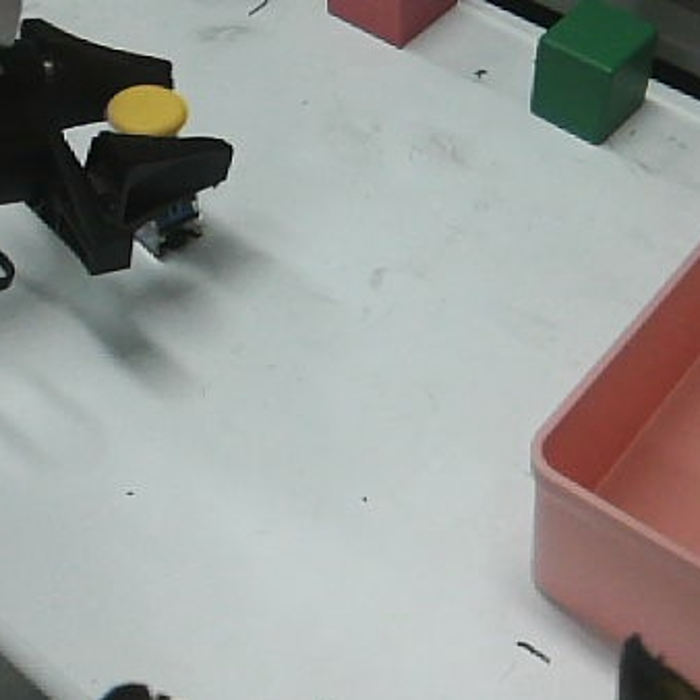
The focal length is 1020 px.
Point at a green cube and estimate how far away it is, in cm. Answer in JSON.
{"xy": [593, 61], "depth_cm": 54.2}
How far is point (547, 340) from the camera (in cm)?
50.7
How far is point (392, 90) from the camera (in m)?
0.61
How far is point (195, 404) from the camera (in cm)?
48.9
